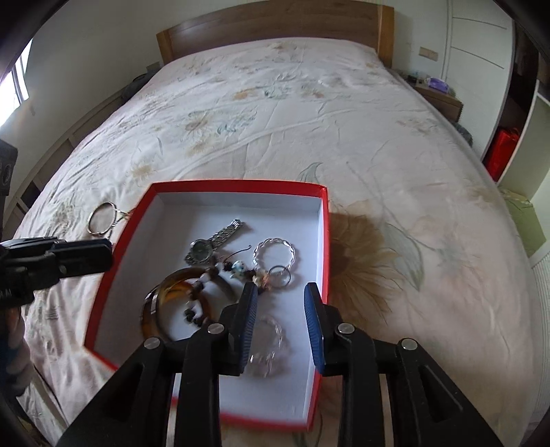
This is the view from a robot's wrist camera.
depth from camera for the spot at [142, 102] Approximately 76.0cm.
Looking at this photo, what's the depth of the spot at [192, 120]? The spot at [192, 120] sits about 40.6cm away.
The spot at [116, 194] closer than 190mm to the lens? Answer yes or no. No.
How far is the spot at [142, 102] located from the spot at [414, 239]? 122.9cm or so.
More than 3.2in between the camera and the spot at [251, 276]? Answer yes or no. Yes.
